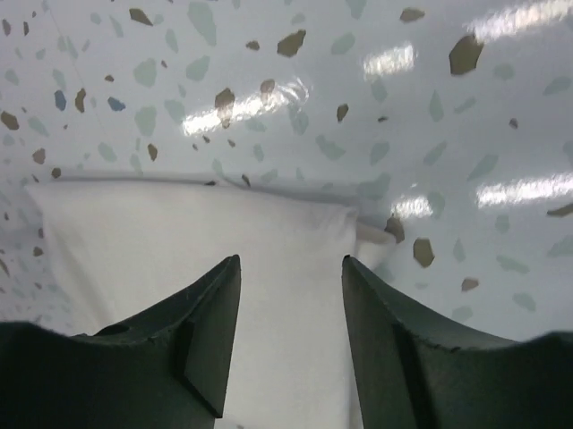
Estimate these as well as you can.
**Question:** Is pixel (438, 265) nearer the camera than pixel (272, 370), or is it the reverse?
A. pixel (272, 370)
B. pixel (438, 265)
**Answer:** B

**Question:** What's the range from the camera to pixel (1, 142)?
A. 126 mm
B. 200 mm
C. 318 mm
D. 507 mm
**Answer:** C

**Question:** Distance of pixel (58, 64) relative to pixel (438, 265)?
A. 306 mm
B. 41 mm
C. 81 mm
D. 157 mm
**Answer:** A

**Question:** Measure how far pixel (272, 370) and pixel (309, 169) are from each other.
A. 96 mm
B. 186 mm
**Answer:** B

